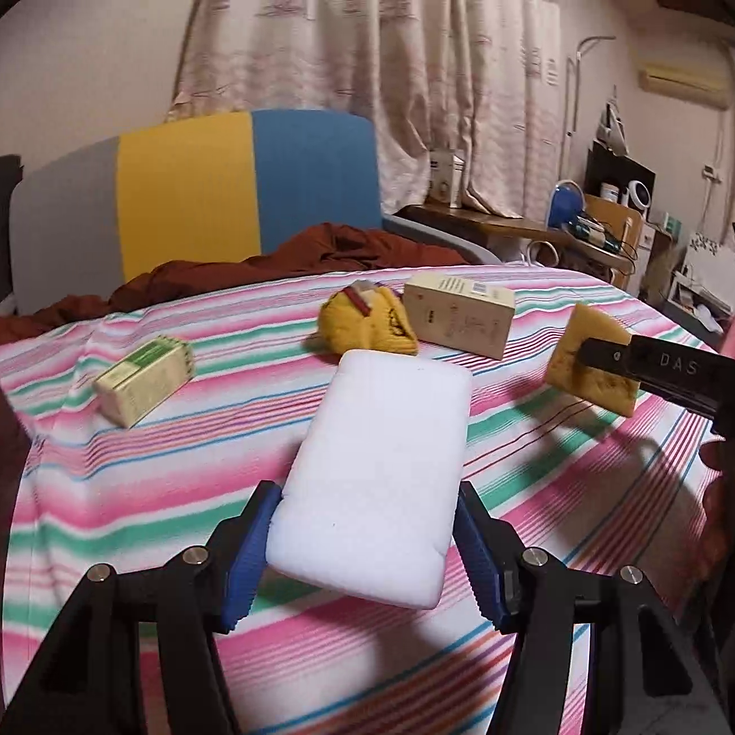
Would the white block @ (364, 517) take up less of the picture if it were relocated to the yellow plush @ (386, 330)'s position?
A. no
B. yes
B
When painting this scene from back to front, would the yellow plush be painted before the white block @ (364, 517)?
A. yes
B. no
A
